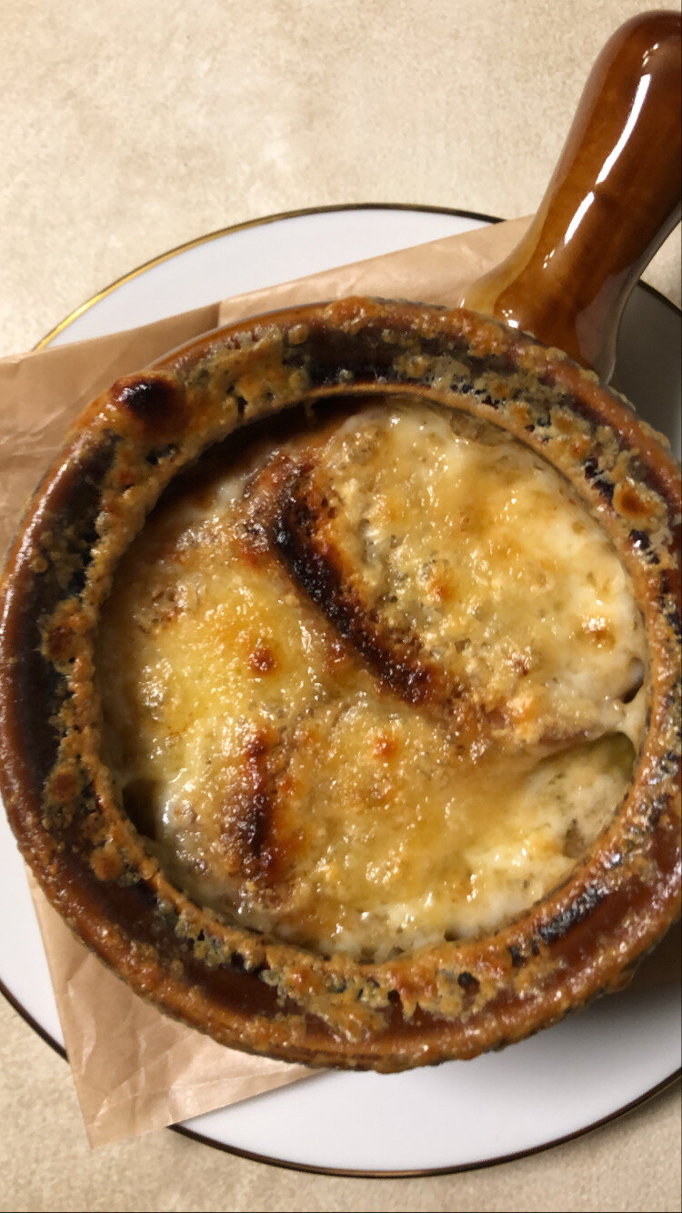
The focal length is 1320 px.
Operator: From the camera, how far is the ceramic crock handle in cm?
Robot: 22.5
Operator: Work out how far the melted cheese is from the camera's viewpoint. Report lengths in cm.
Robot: 22.6
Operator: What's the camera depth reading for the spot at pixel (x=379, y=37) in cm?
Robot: 30.2
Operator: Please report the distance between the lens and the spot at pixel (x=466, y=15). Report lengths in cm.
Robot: 30.4
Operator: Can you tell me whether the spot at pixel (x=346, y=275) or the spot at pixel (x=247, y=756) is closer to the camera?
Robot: spot at pixel (x=247, y=756)
